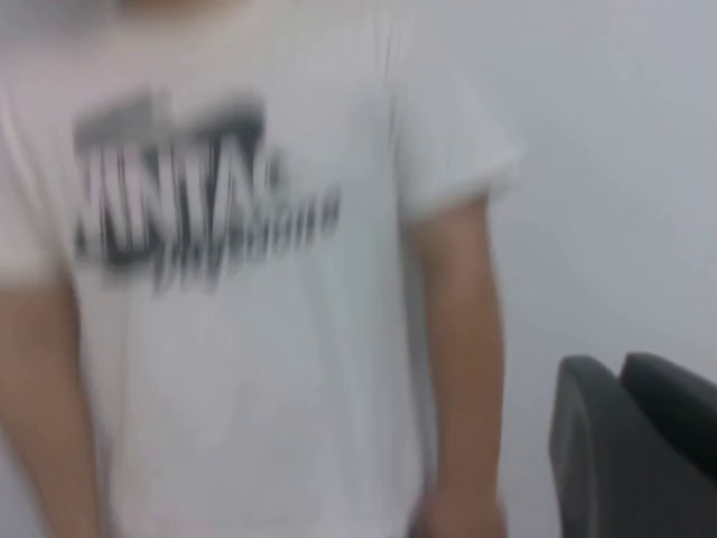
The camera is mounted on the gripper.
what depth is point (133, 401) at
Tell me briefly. Around 56.0 centimetres.
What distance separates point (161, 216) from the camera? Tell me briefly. Maybe 51.9 centimetres.
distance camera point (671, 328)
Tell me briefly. 71.0 centimetres from the camera.
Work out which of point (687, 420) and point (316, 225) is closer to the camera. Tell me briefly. Point (687, 420) is nearer the lens.
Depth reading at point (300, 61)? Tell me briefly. Looks like 50.7 centimetres.
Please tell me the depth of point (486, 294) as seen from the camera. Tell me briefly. Roughly 57.1 centimetres from the viewpoint.
